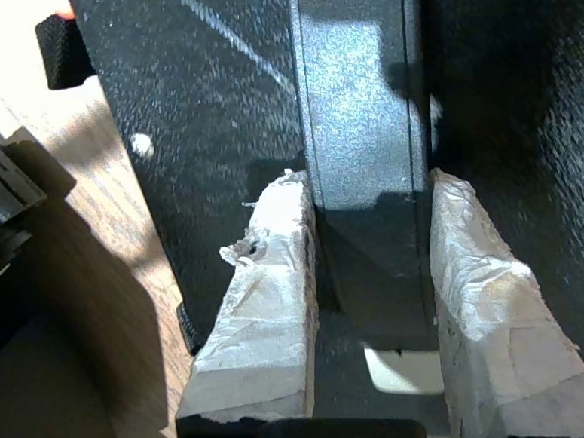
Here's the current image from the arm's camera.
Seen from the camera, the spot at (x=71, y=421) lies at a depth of 42 cm.
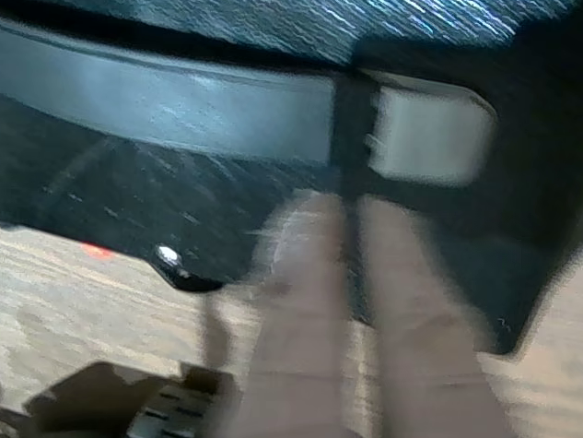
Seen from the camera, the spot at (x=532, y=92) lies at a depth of 16 cm.
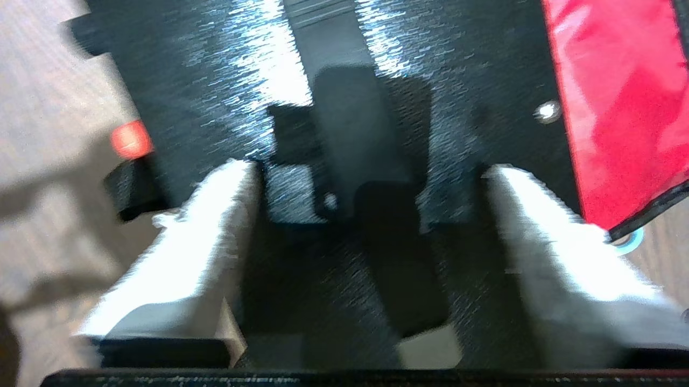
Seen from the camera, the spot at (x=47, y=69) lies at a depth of 29 cm.
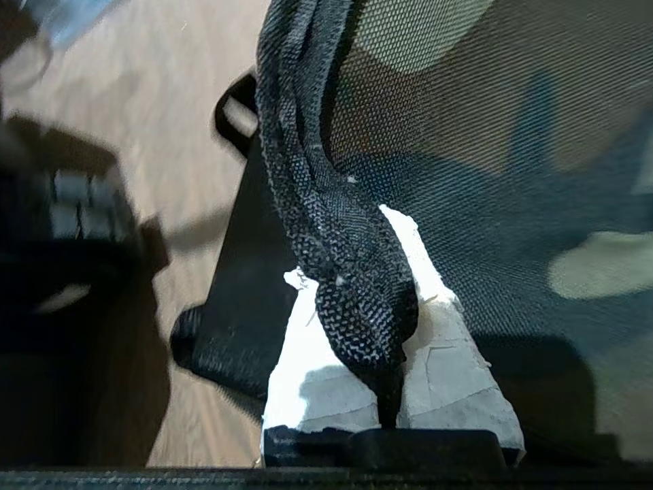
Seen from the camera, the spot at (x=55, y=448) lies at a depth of 36 cm.
